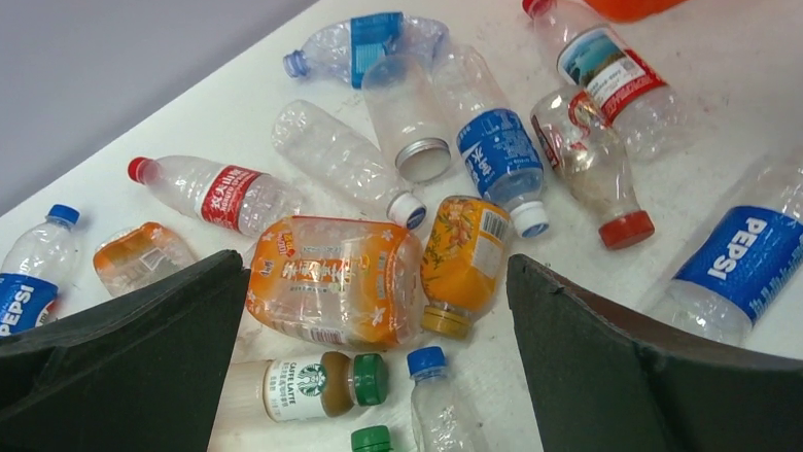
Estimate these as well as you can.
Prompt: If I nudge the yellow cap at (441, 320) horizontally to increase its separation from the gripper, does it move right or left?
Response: Right

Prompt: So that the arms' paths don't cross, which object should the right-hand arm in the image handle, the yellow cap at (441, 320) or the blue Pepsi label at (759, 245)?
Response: The blue Pepsi label

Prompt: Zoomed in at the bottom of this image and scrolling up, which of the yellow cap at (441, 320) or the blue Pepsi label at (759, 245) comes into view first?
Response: The yellow cap

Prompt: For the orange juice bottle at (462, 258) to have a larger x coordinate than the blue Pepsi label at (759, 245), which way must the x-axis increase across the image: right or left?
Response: Left

